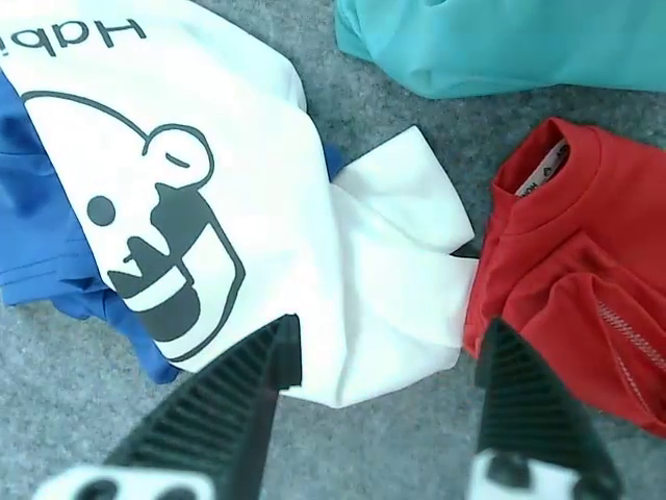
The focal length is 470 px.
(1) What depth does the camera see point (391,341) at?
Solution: about 23.0 cm
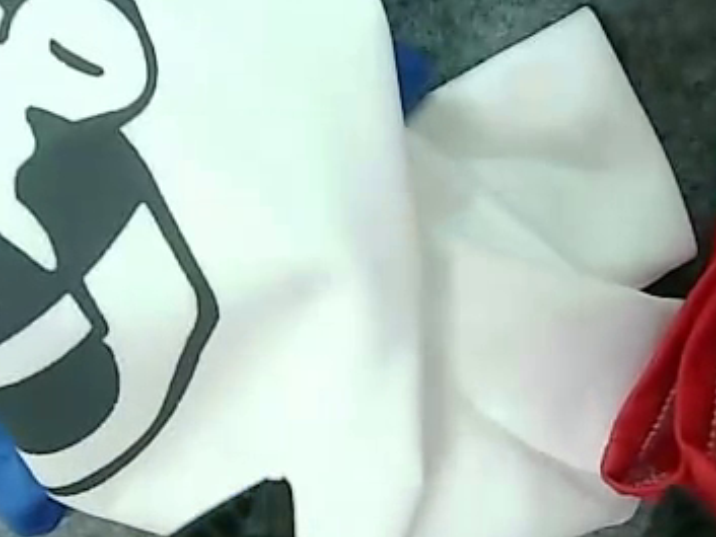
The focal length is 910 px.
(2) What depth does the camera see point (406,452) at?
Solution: about 18.7 cm
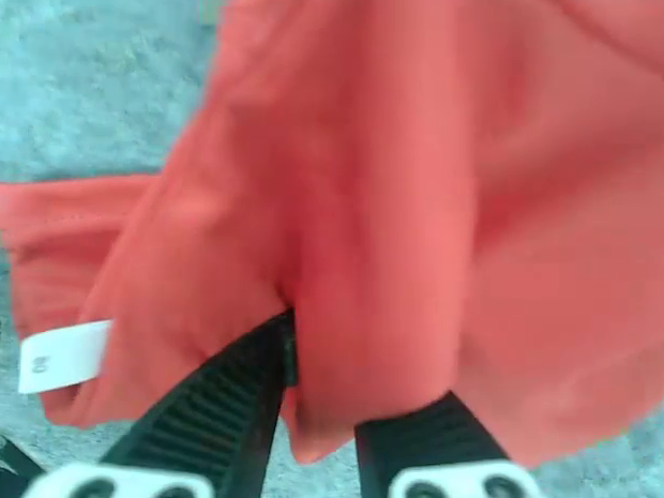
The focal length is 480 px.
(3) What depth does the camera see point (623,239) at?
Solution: about 12.3 cm
